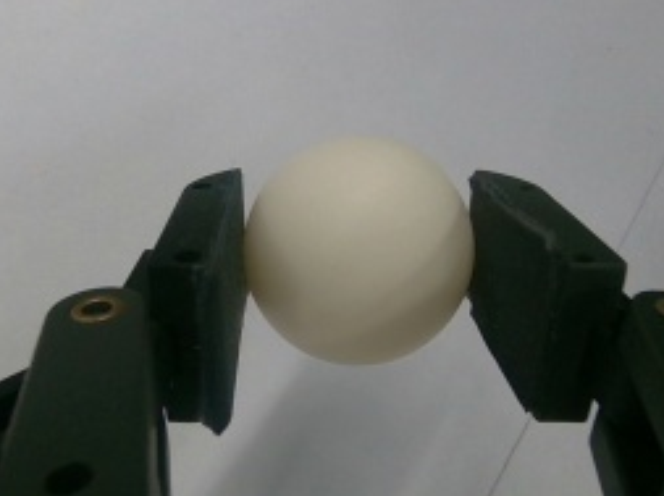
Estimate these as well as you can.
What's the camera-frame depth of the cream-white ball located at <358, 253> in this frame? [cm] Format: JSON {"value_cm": 9.2}
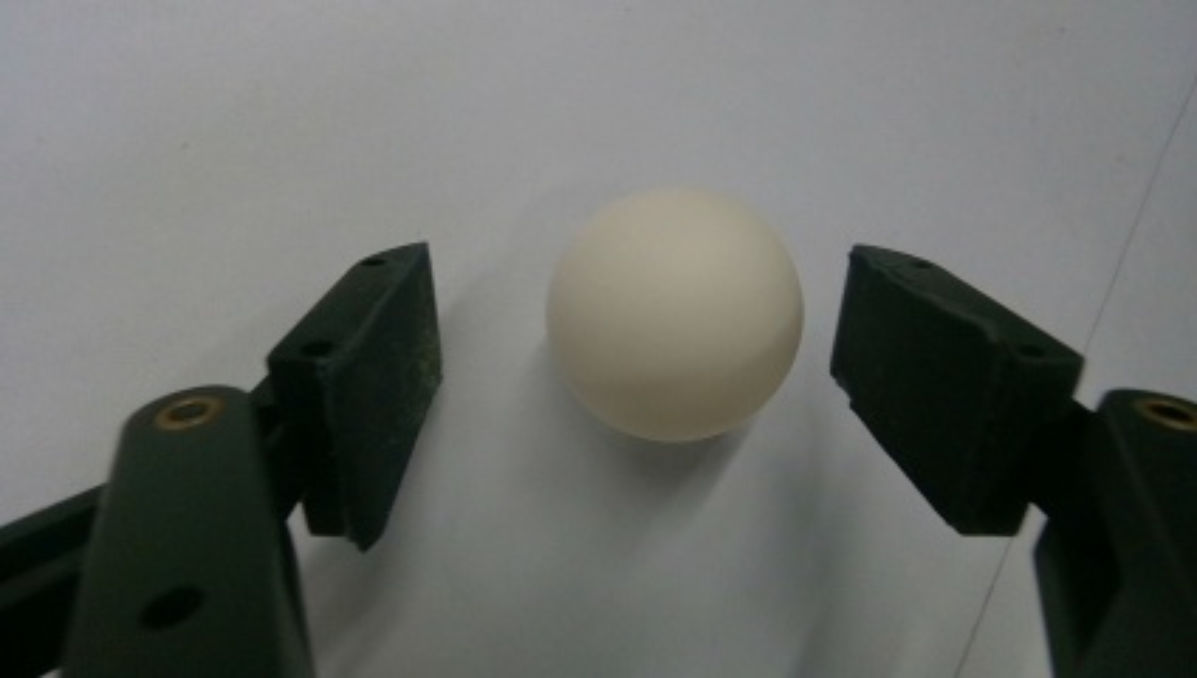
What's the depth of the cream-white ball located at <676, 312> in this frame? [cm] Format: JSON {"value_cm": 8.1}
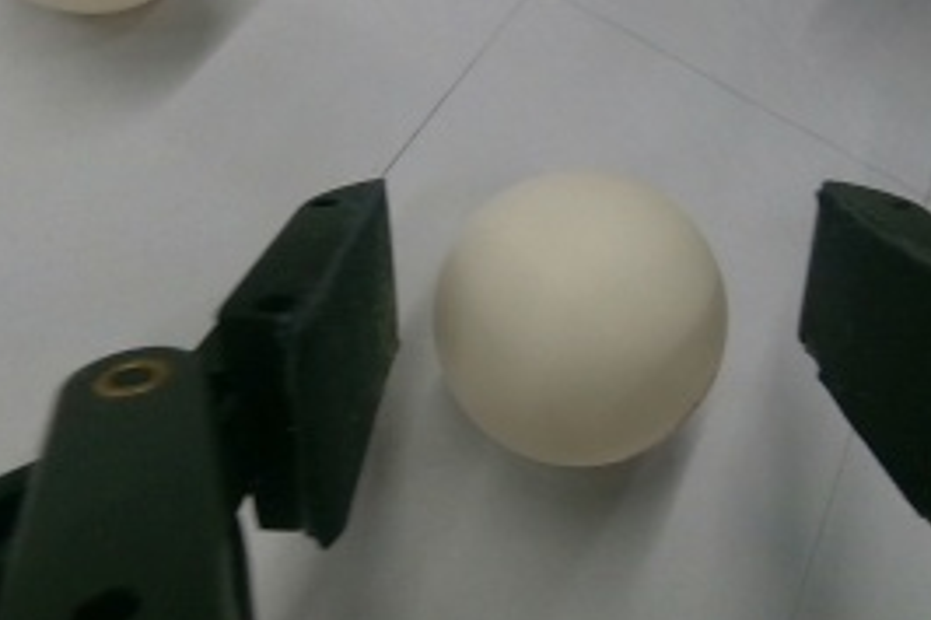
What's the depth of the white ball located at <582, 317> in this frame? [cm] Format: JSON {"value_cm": 8.8}
